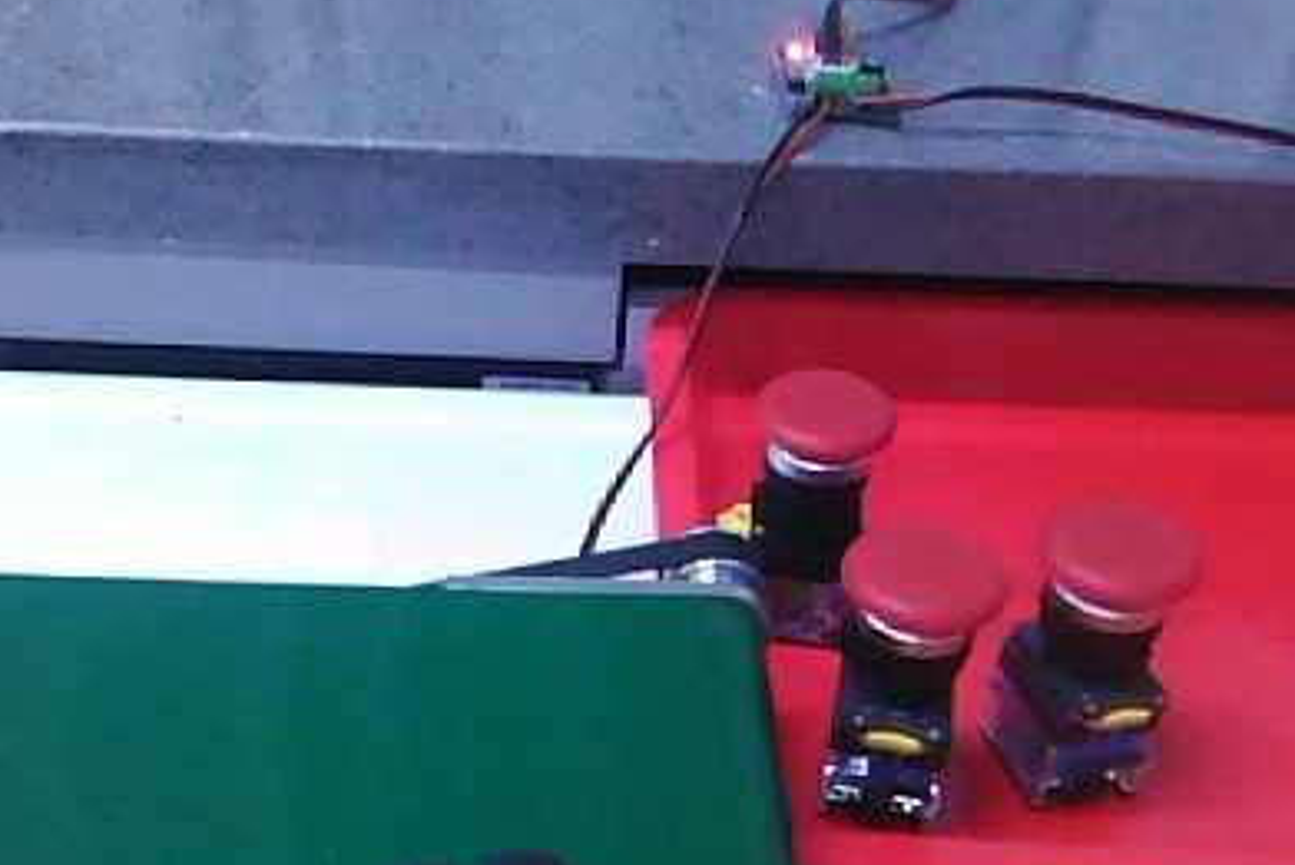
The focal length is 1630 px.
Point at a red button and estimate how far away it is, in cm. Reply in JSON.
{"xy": [925, 581], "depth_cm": 38.3}
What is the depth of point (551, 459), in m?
0.548
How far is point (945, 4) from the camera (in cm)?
60.2
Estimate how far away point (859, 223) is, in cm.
52.1
